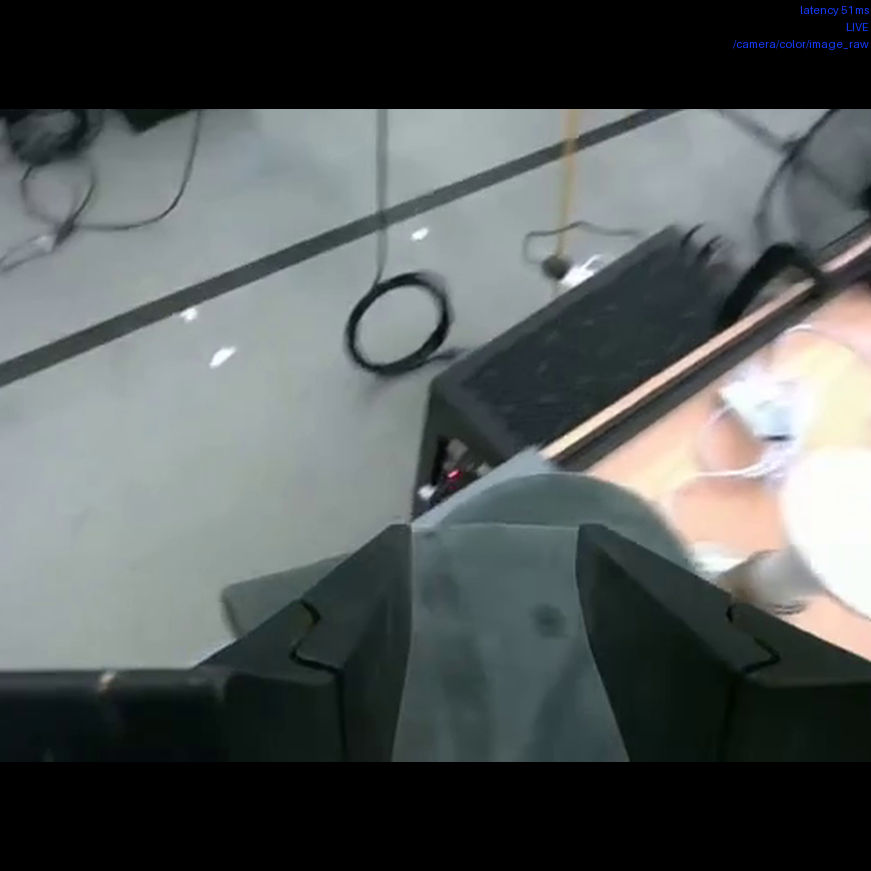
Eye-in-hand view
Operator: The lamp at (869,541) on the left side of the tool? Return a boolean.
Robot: False
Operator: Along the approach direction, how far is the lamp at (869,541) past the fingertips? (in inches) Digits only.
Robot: 5.9
